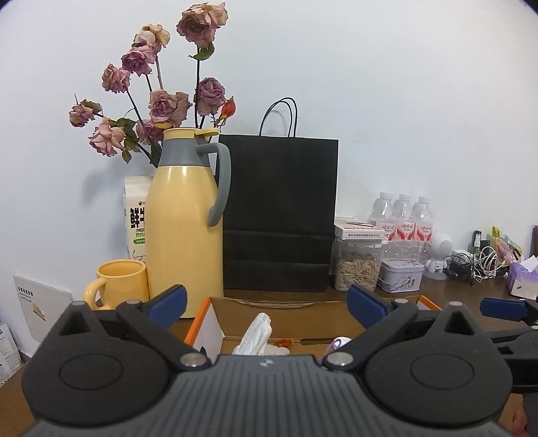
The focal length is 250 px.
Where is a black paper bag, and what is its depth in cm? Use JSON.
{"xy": [278, 215], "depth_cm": 51.3}
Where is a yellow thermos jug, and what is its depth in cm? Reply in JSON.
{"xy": [186, 225], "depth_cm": 36.6}
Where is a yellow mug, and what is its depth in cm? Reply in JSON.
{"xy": [117, 283], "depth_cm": 34.7}
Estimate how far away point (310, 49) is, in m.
0.545
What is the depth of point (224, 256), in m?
0.522
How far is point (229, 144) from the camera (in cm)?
50.1
